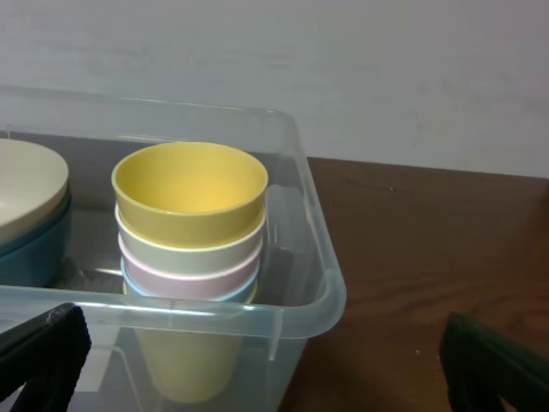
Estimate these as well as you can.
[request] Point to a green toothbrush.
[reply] not in view
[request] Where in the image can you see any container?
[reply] <296, 195>
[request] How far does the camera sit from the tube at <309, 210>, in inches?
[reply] not in view
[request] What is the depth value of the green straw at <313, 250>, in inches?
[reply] not visible
